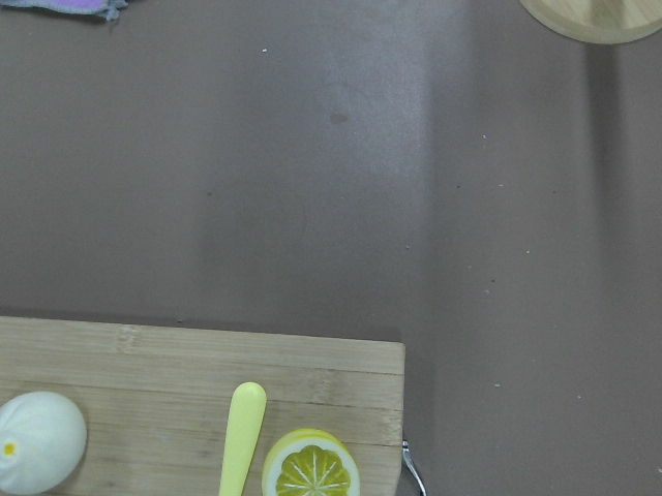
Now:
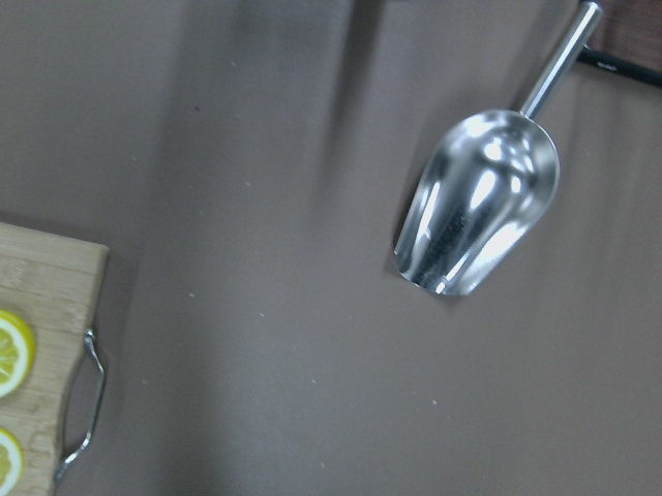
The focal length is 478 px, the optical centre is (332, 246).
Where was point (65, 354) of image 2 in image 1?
[387, 473]
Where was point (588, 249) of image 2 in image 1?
out of view
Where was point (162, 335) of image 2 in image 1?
[475, 436]
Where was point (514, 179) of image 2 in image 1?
out of view
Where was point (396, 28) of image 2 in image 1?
[635, 71]
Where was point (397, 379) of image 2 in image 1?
out of view
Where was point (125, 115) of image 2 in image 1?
[391, 207]
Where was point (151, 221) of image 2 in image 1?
[437, 309]
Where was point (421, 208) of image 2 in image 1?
out of view
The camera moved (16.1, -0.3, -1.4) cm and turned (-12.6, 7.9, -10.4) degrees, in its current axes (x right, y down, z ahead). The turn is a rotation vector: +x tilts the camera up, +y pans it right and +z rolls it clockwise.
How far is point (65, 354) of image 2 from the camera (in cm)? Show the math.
Match in image 1: (387, 473)
Lens distortion: small
Corrected for the turn = (387, 473) rotated by (12.6, -7.9, 10.4) degrees = (290, 355)
Shift in x = 290 - 65 = 225 px
Pixels from centre = 290 - 332 = -42 px
Depth = (focal length * move right - pixels from centre * move ahead) / shift = (478 * 16.1 - (-42) * (-1.4)) / 225 = (7695.8 - 58.8) / 225 = 7637 / 225 = 33.9 cm
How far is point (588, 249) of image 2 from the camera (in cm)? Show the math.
Match in image 1: out of view, so can't triangulate
Depth by eye ~ 40.9 cm
